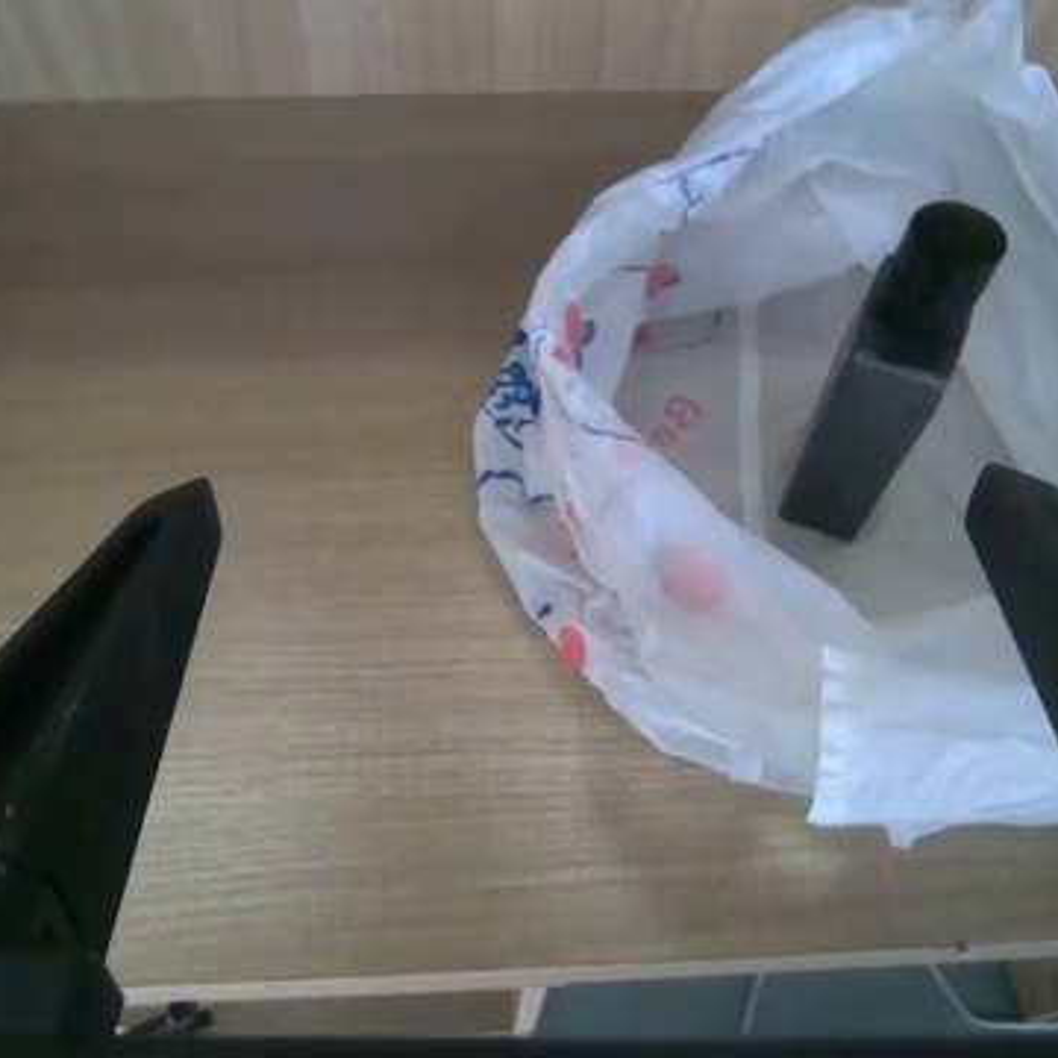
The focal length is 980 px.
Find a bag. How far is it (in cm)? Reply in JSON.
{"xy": [803, 656], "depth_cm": 25.5}
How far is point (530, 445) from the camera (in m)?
0.372
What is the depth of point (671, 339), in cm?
42.9
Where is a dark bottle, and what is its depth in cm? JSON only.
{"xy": [894, 365], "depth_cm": 29.9}
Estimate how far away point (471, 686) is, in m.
0.339
